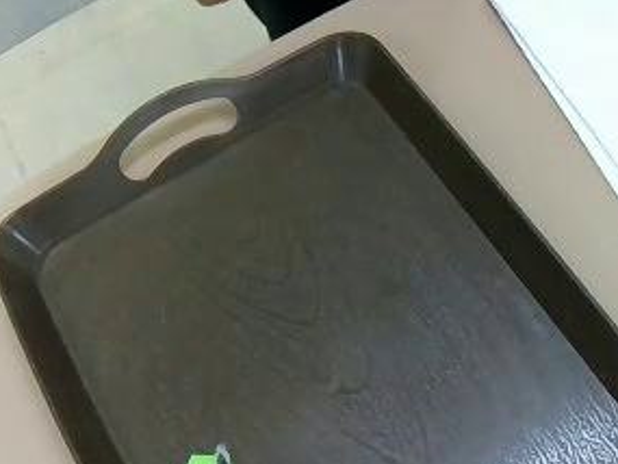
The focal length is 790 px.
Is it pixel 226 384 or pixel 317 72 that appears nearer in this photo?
pixel 226 384

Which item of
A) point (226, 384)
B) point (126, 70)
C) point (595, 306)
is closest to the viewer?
point (595, 306)

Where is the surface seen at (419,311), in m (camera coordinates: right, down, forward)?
(0.063, 0.046, 0.449)

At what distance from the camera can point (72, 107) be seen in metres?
1.614

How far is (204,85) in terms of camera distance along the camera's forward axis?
504mm

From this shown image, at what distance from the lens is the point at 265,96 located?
0.511 m

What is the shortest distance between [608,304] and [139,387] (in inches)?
11.08

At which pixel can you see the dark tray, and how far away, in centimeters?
(345, 311), 45.5 centimeters

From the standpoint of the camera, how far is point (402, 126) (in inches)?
19.59

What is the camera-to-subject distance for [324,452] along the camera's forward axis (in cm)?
42.3

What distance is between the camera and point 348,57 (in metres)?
0.511

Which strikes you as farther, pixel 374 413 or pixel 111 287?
pixel 111 287

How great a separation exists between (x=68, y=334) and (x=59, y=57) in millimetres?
1349

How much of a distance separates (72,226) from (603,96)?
364 mm

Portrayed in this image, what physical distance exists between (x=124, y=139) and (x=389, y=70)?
17.6 centimetres

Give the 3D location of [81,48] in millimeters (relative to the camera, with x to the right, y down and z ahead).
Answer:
(-515, -403, 1677)

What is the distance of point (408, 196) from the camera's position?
1.576ft

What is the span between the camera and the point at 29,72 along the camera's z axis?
5.475ft
